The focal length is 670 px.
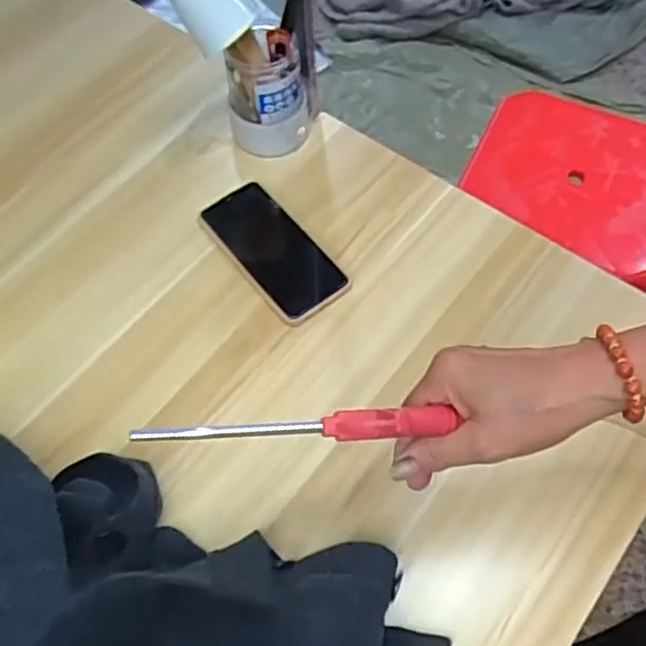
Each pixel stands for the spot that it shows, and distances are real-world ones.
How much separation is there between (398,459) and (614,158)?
0.798 metres

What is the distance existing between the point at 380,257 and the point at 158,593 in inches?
14.72

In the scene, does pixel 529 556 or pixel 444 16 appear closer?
pixel 529 556

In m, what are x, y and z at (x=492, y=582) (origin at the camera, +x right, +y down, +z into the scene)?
(0.135, 0.207, 0.536)

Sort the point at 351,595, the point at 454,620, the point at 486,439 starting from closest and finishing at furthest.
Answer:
the point at 486,439 → the point at 351,595 → the point at 454,620

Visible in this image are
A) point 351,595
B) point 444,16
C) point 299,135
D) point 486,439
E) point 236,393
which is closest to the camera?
point 486,439

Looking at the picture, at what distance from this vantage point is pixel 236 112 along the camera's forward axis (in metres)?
0.706

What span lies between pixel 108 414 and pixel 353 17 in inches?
67.15

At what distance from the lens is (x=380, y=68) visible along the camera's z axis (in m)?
1.874

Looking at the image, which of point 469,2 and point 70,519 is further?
point 469,2

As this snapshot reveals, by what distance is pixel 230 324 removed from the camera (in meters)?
0.641

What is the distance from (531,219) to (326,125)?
0.392 meters

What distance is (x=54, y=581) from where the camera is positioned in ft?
1.368

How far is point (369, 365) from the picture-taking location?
62.8 centimetres

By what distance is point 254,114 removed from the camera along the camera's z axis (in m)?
0.695

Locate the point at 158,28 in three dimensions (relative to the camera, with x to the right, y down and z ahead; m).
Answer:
(-0.227, -0.405, 0.922)

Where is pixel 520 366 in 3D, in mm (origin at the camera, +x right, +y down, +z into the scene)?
(109, 24, 370)

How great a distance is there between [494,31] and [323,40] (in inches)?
19.27

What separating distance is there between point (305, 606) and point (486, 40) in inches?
70.83

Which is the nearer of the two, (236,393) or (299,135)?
(236,393)

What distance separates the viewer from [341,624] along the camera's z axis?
0.430 meters

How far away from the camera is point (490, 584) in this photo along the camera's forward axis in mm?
536

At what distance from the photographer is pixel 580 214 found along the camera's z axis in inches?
38.33
